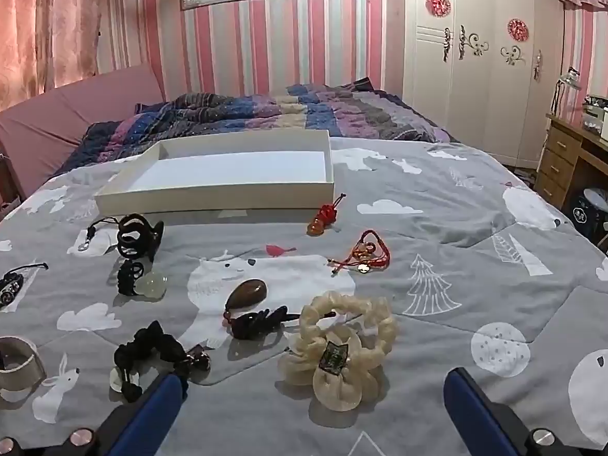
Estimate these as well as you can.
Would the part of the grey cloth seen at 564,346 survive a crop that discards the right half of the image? No
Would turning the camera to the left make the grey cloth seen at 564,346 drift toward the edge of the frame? Yes
